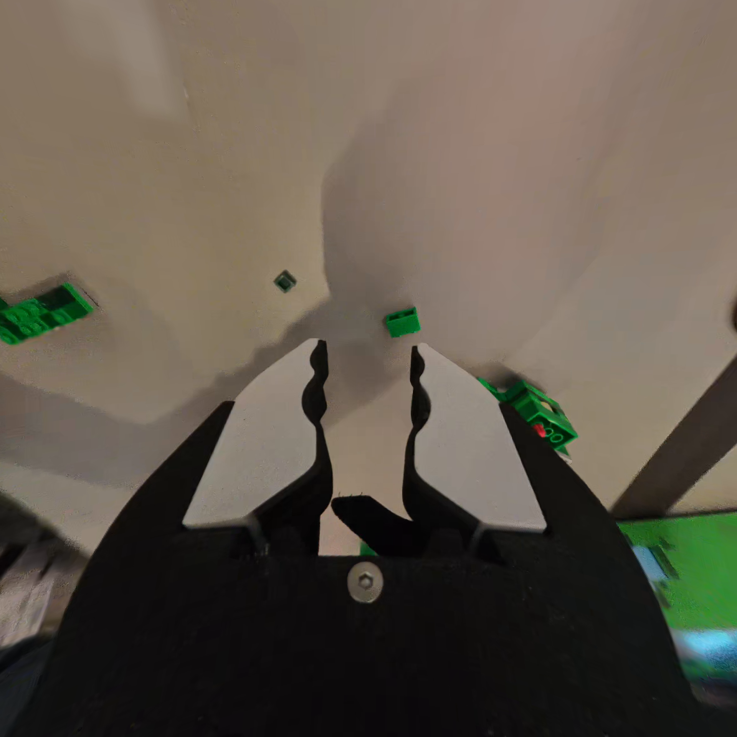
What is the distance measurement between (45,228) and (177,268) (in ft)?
0.190

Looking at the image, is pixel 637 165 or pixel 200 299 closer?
pixel 637 165

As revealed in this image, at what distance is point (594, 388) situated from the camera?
0.619 feet

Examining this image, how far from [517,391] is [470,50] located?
14.9 cm

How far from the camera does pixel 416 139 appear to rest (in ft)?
0.384

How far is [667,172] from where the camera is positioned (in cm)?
12.0

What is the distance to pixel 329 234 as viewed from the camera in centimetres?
14.0

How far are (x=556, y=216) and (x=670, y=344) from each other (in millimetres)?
105

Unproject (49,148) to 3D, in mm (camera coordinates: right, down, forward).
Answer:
(-128, -88, 124)

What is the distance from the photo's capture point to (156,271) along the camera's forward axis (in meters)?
0.155

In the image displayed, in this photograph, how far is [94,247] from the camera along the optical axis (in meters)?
0.148

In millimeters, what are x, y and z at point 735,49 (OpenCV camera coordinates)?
(116, -101, 98)

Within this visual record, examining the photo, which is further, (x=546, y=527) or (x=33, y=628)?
(x=33, y=628)

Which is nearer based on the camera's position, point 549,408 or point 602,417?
point 549,408

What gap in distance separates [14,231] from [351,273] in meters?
0.159

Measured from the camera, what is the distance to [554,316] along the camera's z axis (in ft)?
0.526

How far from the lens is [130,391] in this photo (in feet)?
0.682
